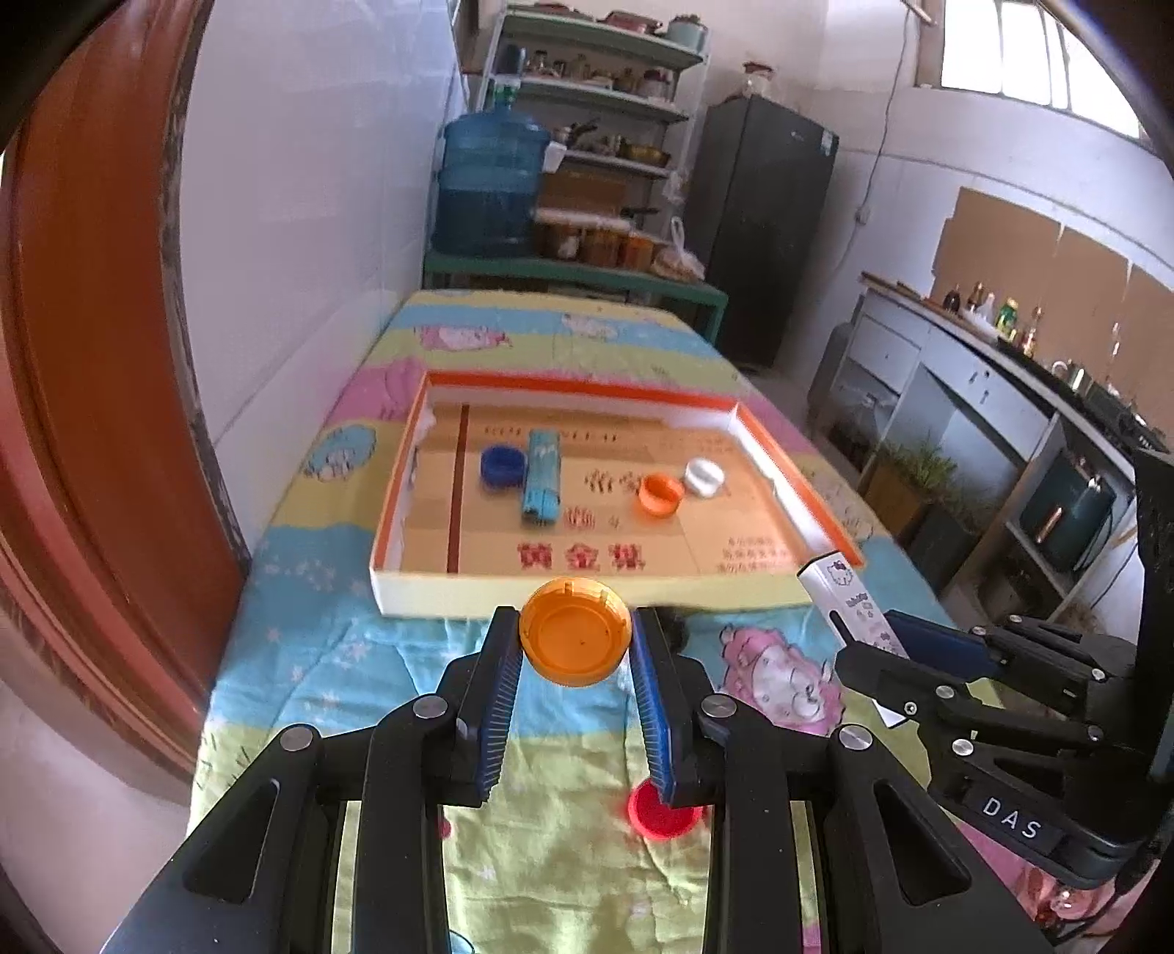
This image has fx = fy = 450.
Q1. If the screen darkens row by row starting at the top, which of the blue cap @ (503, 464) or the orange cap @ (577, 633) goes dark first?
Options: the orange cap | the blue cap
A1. the blue cap

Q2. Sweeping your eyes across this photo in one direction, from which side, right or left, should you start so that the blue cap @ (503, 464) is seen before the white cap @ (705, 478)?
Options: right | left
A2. left

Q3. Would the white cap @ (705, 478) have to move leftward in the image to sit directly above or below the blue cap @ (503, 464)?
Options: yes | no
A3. yes

